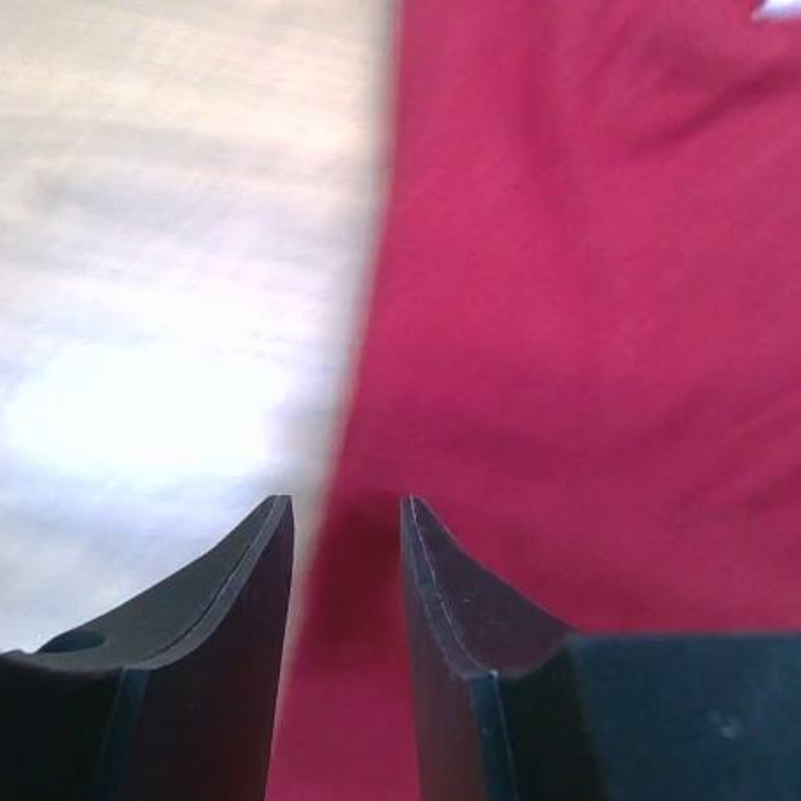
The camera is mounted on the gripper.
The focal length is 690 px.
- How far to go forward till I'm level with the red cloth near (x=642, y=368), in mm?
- Approx. 49 mm.
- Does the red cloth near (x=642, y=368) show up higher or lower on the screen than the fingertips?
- Higher.
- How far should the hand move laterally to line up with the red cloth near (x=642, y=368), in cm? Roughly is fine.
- Right: 8 cm.
